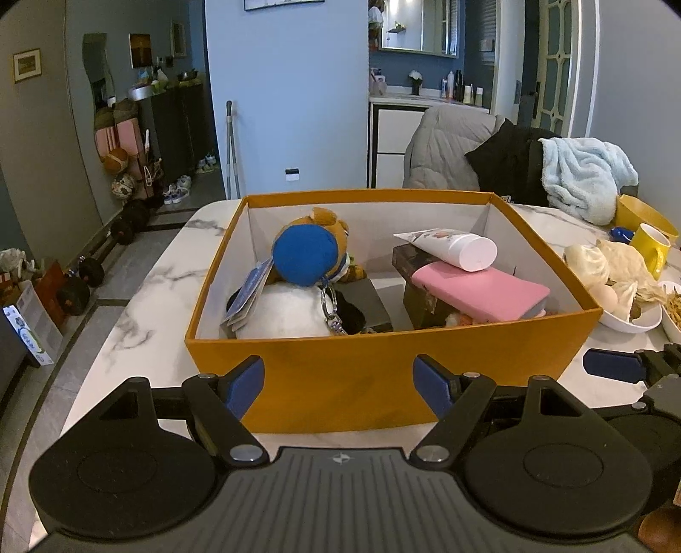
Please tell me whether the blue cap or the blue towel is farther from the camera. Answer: the blue towel
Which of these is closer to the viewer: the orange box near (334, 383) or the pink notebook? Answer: the orange box
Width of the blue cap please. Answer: about 4.4 cm
